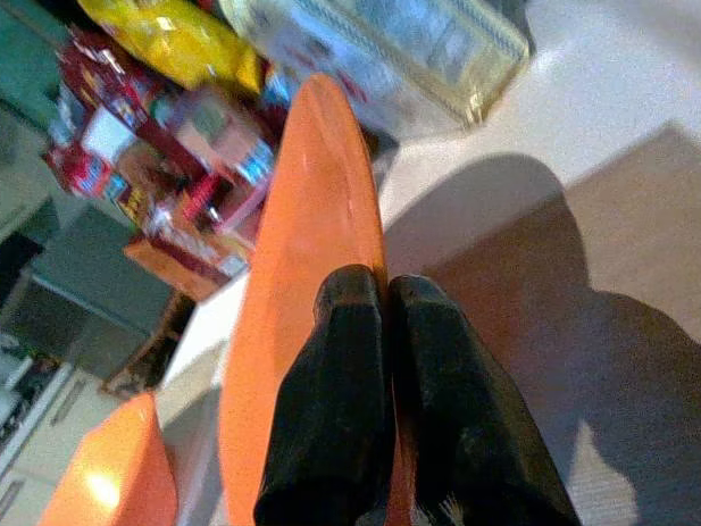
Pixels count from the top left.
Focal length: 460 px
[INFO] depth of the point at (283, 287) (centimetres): 24
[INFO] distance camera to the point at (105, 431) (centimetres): 35
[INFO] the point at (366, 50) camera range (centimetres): 26
